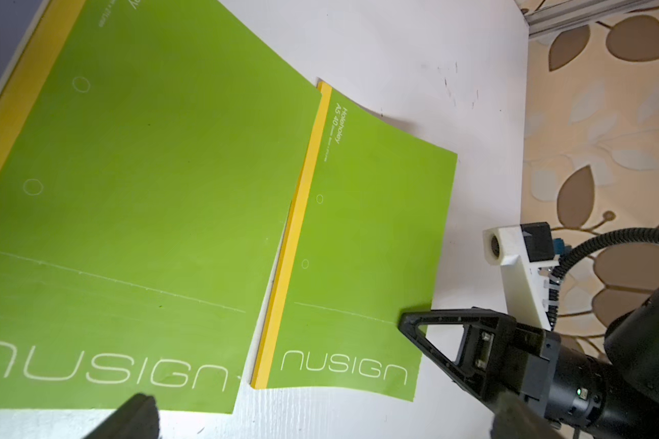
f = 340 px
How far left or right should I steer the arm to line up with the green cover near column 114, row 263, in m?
left: 0.103
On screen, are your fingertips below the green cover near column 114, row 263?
yes
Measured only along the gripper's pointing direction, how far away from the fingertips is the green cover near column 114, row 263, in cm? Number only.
7.7
